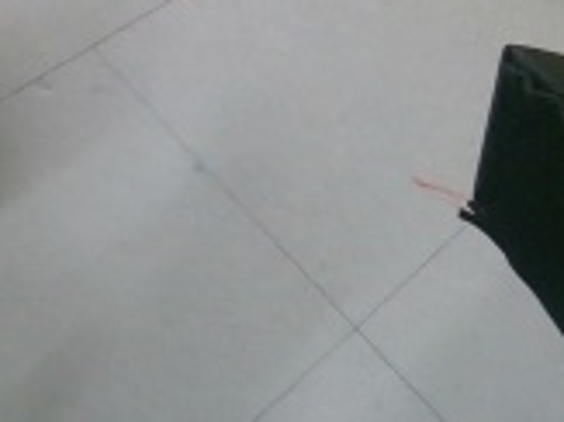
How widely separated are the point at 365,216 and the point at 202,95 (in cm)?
4.9

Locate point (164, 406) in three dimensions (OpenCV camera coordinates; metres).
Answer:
(-0.024, 0.039, 0.150)

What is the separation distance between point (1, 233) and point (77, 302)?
0.02 m

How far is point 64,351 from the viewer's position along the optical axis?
0.492 ft

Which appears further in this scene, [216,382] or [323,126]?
[323,126]

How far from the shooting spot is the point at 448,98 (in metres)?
0.20

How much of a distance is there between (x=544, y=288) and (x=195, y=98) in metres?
0.10

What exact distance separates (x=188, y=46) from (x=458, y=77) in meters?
0.07

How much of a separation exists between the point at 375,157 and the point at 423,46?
4.0 cm

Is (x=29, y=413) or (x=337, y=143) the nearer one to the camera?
(x=29, y=413)

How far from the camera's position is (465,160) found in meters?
0.19

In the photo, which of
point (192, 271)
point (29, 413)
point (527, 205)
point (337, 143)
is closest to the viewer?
point (527, 205)

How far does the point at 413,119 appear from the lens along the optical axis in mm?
196

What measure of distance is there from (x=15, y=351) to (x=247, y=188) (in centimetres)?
6.3

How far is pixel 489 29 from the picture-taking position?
21.7 centimetres

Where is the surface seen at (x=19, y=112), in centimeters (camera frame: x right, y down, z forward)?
(-6.3, -2.3, 17.1)

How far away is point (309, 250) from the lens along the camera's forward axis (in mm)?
173

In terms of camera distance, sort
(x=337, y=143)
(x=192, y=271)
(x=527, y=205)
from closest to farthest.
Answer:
(x=527, y=205)
(x=192, y=271)
(x=337, y=143)

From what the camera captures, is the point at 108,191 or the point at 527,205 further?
the point at 108,191

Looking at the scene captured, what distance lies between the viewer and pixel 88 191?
0.17 metres

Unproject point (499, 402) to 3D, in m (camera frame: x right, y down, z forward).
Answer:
(0.045, 0.040, 0.167)

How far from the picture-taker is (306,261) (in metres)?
0.17

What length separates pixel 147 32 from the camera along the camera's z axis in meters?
0.19
